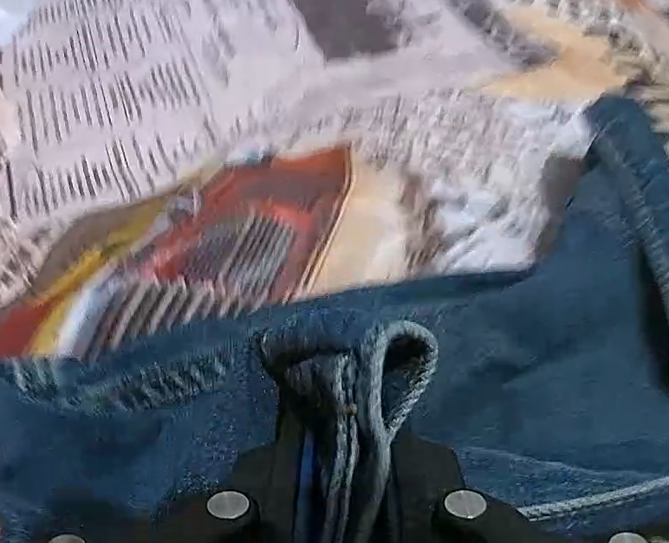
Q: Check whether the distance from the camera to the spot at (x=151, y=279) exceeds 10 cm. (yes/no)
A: yes
